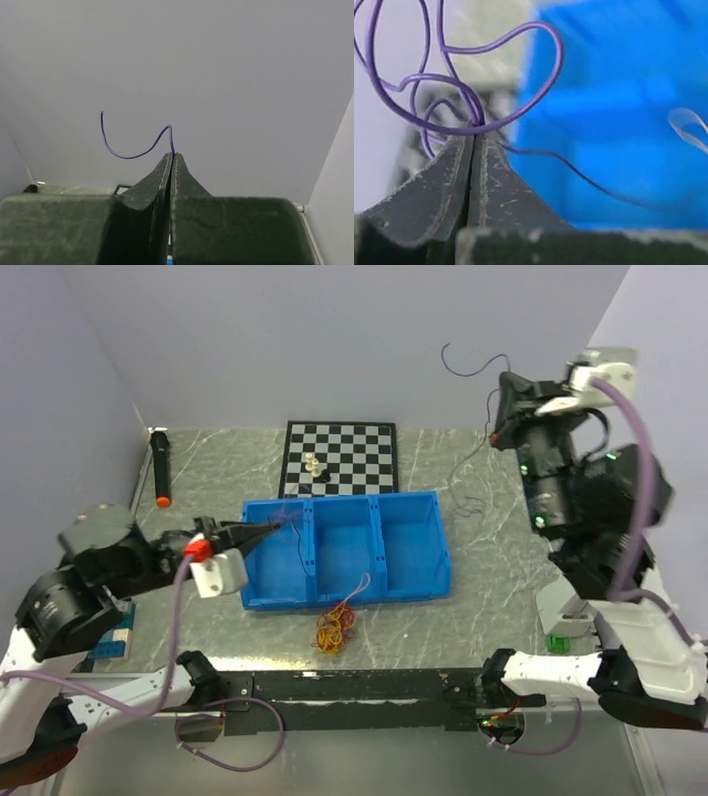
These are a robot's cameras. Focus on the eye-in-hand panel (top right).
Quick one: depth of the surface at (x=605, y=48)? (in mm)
699 mm.
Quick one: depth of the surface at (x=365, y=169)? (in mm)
813 mm.
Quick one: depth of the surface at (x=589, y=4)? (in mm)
612 mm.
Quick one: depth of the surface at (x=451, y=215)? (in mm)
83 mm.
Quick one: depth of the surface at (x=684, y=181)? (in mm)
570 mm.
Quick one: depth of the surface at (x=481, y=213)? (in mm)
84 mm.
